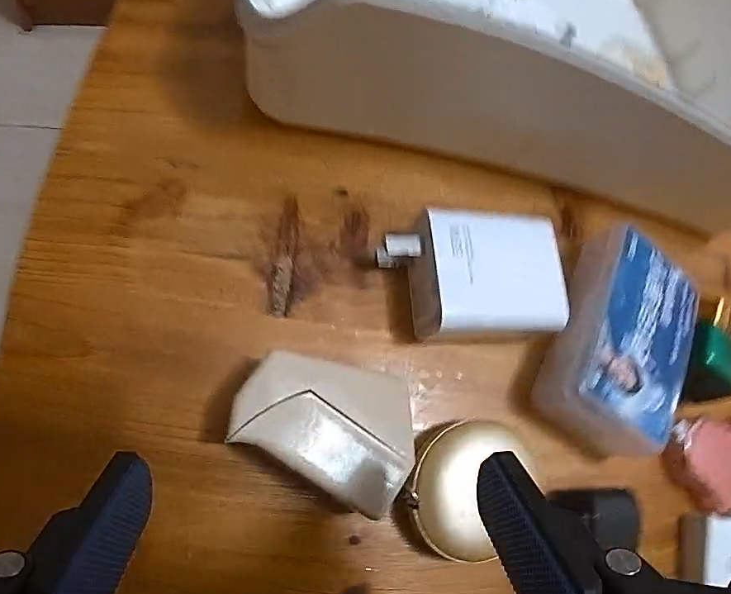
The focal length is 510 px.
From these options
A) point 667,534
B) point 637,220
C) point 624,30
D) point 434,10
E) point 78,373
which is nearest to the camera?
point 434,10

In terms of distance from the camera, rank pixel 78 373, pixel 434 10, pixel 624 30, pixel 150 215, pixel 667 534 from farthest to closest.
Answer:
pixel 624 30, pixel 667 534, pixel 150 215, pixel 78 373, pixel 434 10

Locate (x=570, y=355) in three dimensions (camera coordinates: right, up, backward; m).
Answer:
(0.077, -0.021, -0.178)

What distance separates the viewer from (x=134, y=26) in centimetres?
19.7

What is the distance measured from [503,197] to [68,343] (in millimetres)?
186

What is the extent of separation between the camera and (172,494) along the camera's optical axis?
149 mm

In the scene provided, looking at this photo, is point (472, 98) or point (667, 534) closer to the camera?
point (472, 98)

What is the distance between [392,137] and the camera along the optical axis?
7.90 inches

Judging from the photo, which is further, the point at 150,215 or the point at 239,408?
the point at 150,215

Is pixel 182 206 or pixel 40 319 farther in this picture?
pixel 182 206

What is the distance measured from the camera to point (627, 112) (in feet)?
0.535

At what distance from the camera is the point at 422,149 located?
0.210 meters

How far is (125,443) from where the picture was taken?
150mm

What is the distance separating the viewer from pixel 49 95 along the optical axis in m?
0.830

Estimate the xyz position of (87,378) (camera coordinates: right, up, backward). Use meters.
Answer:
(-0.094, -0.027, -0.152)

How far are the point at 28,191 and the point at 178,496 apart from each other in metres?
0.867

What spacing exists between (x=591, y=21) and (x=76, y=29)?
42.43 inches

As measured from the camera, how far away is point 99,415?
0.150 metres

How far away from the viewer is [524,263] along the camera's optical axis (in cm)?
17.9

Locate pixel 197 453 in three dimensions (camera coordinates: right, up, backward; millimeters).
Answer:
(-55, -52, -156)

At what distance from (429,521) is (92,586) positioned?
0.113 meters

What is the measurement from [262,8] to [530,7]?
17.8 cm

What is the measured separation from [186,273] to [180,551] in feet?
0.317
